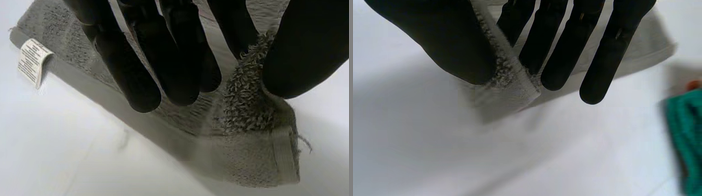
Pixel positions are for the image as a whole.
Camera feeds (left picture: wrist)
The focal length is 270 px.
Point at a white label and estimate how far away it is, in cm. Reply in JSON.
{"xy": [33, 61], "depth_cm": 28.9}
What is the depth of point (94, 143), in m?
0.230
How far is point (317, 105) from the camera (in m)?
0.179
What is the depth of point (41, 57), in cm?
28.5
